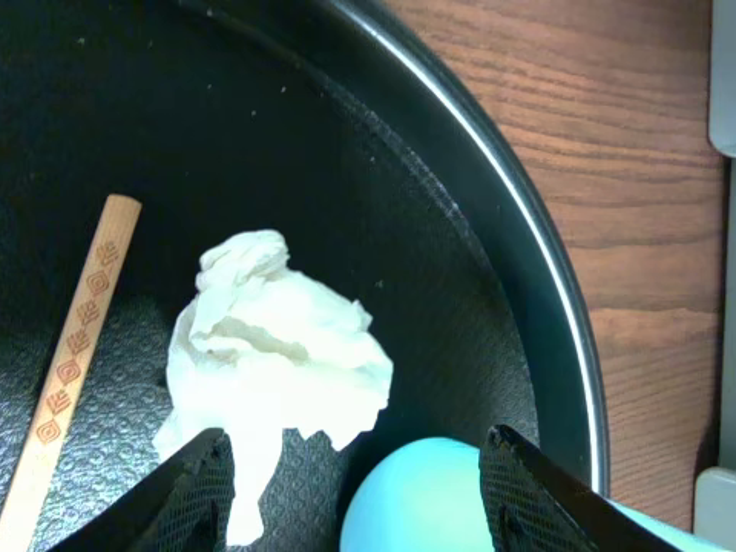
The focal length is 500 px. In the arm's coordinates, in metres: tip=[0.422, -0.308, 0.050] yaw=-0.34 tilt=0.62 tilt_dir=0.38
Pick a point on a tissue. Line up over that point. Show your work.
Tissue: at (278, 362)
Going straight down, the gripper lands at: (308, 418)
Error right in the picture ~ -0.006 m
Error up in the picture ~ 0.014 m
Picture right, in the arm's axes = (cos(yaw), sin(yaw)) = (cos(-0.34), sin(-0.34)) = (0.943, -0.333)
Picture up, in the arm's axes = (-sin(yaw), cos(yaw)) = (0.333, 0.943)
Move = error right * picture right + error up * picture up = -0.006 * (0.943, -0.333) + 0.014 * (0.333, 0.943) = (-0.001, 0.015) m
Target = tip + move = (0.422, -0.308) + (-0.001, 0.015) = (0.421, -0.293) m
Distance to move = sqrt((-0.001)**2 + 0.015**2) = 0.015 m
Already lined up (within 0.02 m)? 0.015 < 0.02, so yes
